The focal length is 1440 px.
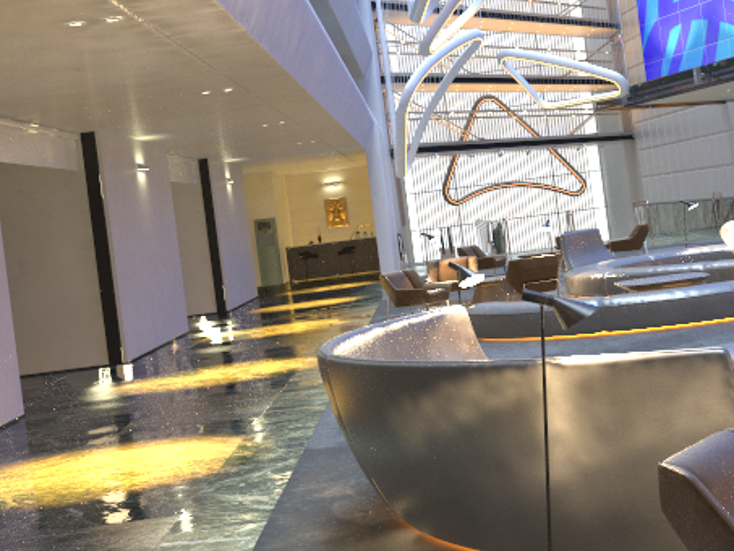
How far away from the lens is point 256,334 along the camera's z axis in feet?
78.3

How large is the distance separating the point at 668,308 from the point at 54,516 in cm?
845

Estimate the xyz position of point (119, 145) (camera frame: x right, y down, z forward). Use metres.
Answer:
(-3.84, -2.04, 22.52)

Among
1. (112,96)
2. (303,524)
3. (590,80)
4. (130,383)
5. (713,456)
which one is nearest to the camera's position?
(713,456)

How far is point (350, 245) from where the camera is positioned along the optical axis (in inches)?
1751

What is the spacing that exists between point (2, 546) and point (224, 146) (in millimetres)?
20587

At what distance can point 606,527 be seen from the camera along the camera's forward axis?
6.04 metres

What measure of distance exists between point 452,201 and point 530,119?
8.09m

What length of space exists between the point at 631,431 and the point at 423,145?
4574 centimetres

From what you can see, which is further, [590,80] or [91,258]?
[590,80]

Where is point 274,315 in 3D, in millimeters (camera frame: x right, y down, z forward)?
(-1812, 774, 28604)

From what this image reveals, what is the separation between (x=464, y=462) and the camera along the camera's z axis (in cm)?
645

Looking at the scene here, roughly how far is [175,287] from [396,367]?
1961 cm

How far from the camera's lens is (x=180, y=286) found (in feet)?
86.7

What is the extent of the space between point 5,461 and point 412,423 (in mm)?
6823

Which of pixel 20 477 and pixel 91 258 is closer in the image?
pixel 20 477

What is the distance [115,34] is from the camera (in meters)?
12.1

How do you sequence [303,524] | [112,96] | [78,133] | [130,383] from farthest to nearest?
[78,133] > [130,383] > [112,96] > [303,524]

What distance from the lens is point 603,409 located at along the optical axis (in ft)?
19.1

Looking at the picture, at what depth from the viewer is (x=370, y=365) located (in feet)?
22.5

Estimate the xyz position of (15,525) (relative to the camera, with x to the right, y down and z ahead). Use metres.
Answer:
(-2.24, 1.59, 9.43)

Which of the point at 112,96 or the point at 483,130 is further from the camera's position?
the point at 483,130

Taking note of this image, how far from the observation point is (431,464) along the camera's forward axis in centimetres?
665
